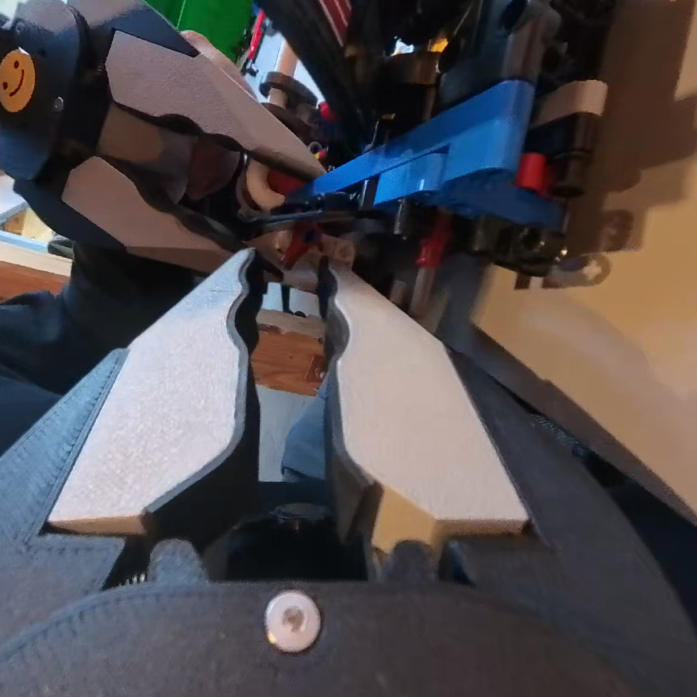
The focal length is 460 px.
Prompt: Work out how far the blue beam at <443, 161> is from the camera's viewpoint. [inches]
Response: 3.6 in.

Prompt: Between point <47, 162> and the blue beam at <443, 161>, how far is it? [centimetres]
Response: 16.6 cm.

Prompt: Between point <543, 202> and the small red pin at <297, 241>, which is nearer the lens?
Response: Point <543, 202>.

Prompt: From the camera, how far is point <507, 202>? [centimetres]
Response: 9.9 cm.

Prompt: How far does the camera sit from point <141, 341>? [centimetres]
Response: 9.3 cm.

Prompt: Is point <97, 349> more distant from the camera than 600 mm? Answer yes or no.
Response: No.

